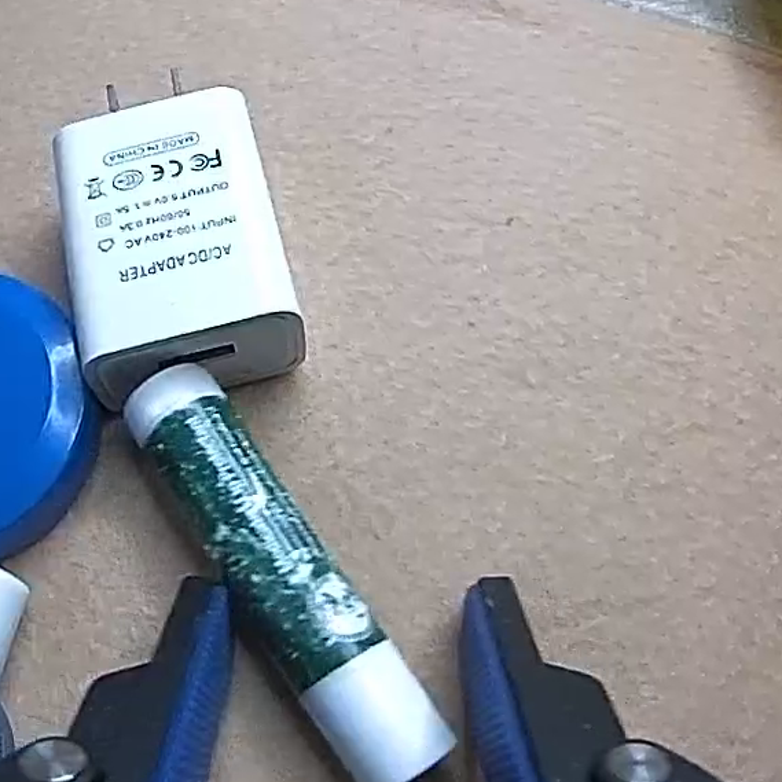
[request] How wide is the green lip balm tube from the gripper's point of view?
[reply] roughly 1.6 cm
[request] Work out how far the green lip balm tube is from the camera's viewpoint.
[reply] Approximately 10.9 cm.
